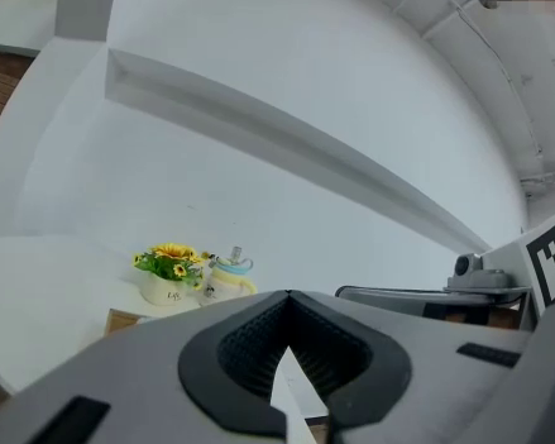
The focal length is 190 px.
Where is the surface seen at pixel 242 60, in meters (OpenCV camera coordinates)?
(-0.143, -0.606, 0.569)

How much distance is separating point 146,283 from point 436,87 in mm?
2007

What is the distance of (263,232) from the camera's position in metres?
0.768

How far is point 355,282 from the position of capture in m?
0.896

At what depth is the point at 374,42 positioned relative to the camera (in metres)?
0.776

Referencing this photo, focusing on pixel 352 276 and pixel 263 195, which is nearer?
pixel 263 195

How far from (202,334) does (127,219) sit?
30.66 inches

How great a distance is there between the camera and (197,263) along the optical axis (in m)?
0.557

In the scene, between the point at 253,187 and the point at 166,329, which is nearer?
the point at 166,329

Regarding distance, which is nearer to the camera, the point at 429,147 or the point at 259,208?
the point at 259,208

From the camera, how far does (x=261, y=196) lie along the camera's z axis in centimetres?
76.1

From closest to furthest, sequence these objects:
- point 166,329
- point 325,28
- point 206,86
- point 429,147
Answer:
point 166,329 < point 206,86 < point 325,28 < point 429,147

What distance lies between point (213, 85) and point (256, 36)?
31.2 centimetres

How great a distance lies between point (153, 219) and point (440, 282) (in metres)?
1.772

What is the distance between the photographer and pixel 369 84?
0.739 m

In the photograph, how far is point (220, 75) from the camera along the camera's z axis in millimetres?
550

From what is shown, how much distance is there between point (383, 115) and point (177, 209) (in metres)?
1.005

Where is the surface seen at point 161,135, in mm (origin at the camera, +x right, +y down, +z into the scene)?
(-466, -329, 648)

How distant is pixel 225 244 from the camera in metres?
0.730

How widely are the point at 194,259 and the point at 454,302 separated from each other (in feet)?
1.800

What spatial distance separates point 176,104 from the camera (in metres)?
0.655

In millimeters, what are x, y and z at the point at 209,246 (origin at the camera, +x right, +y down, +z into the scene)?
(-260, 94, 714)

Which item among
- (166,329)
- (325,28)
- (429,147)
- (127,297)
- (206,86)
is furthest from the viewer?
(429,147)
